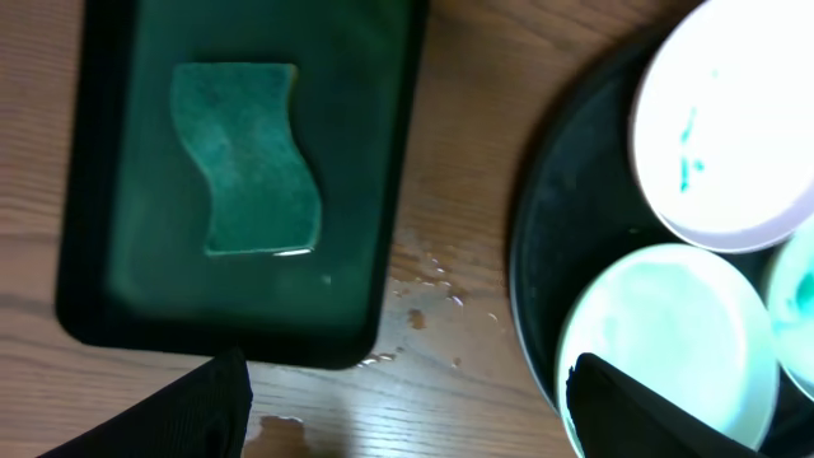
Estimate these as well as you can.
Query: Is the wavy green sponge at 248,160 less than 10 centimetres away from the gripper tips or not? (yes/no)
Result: no
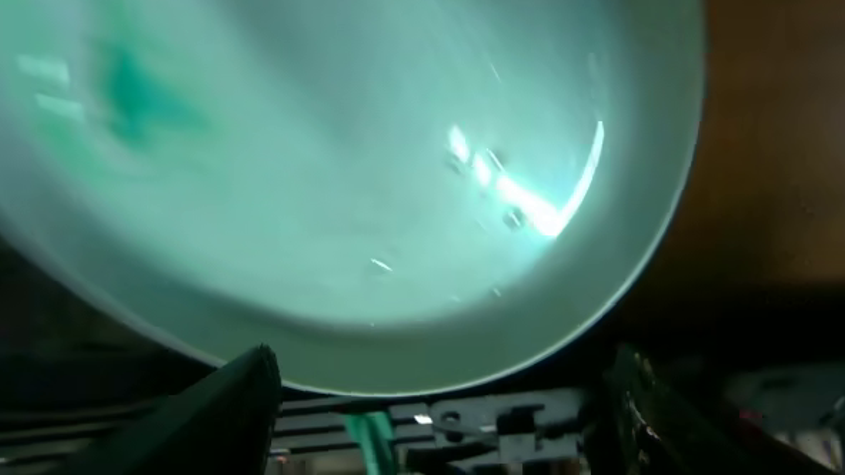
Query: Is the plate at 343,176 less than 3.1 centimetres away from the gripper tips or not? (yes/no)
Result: no
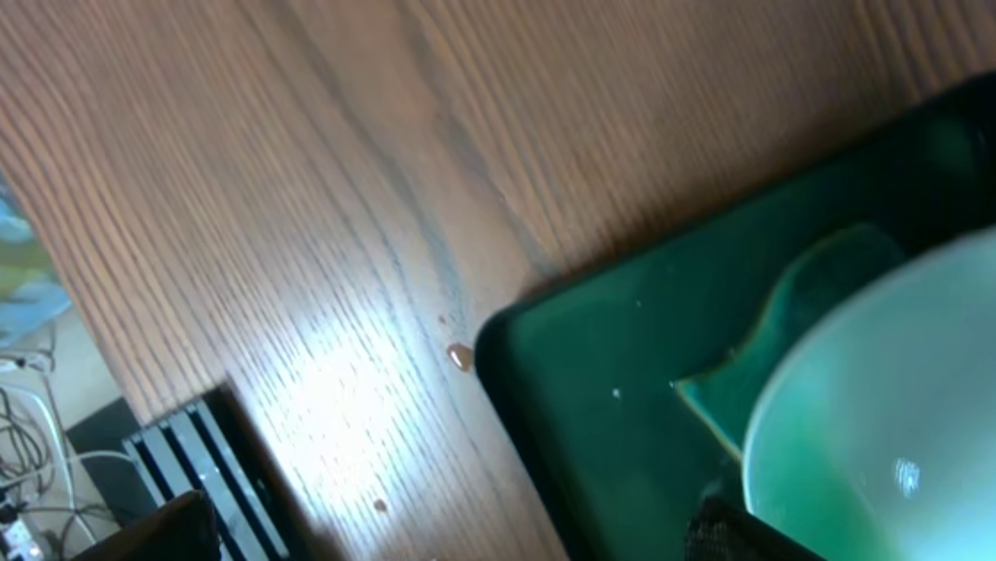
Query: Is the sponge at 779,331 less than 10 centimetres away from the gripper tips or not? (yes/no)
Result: no
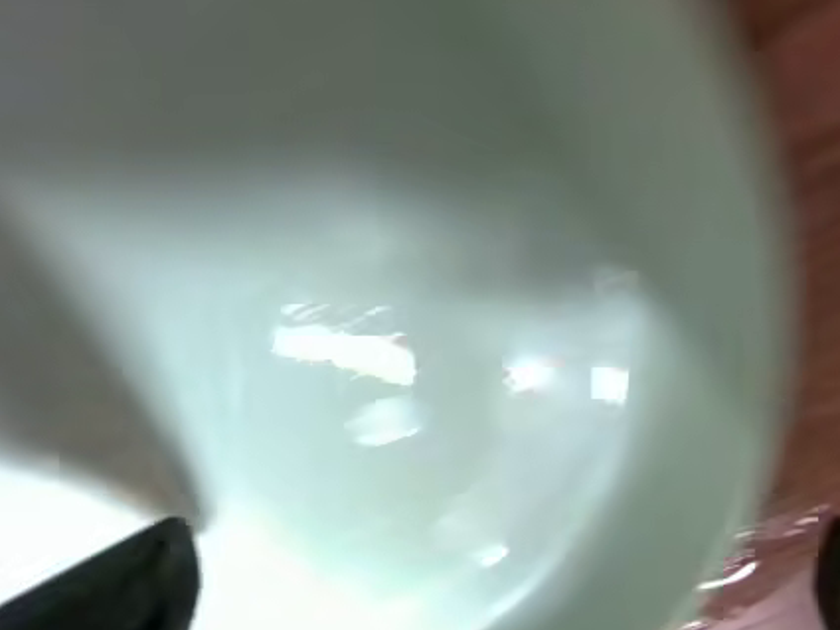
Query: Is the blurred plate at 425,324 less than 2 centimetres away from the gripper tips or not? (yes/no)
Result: no
